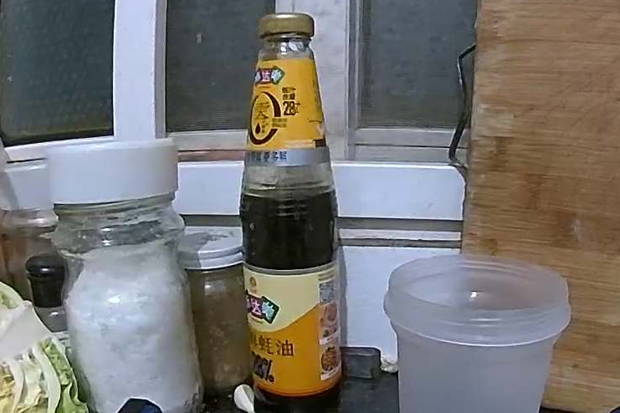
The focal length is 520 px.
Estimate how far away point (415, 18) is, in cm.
39.0
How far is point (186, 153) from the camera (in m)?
0.381
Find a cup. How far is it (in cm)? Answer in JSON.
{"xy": [478, 325], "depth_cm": 22.5}
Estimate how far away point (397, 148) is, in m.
0.411
